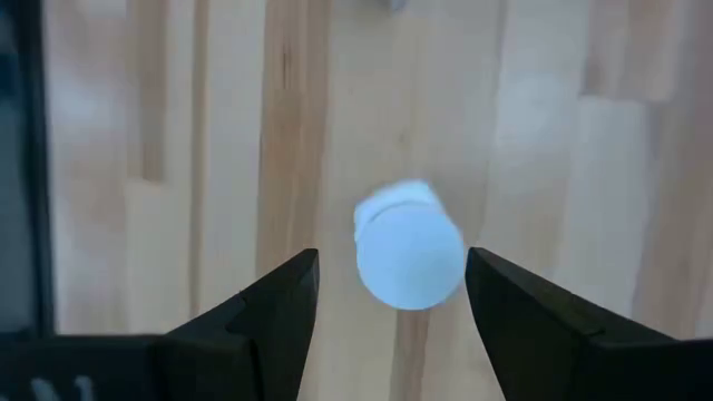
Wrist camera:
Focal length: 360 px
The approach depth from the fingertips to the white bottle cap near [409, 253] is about 1.8 cm.
